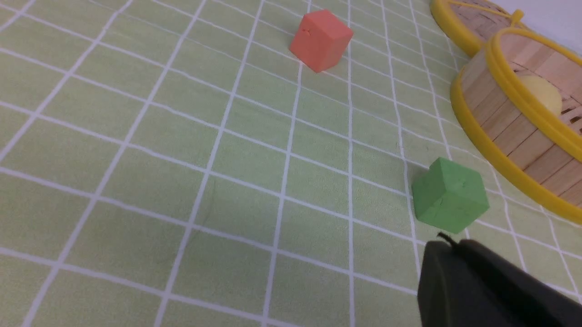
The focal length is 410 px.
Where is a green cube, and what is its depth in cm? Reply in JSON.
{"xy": [449, 195], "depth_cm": 27.5}
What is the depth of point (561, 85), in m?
0.51
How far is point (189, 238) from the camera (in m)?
0.21
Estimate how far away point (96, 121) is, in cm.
23.7
